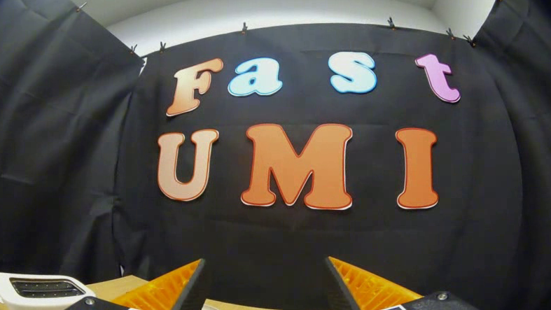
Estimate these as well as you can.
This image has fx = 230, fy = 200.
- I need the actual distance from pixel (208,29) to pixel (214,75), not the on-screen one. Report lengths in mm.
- It comes to 576 millimeters.
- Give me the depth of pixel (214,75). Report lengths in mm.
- Pixel (214,75) sits about 1056 millimeters away.
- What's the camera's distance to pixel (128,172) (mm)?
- About 1028 millimeters from the camera.
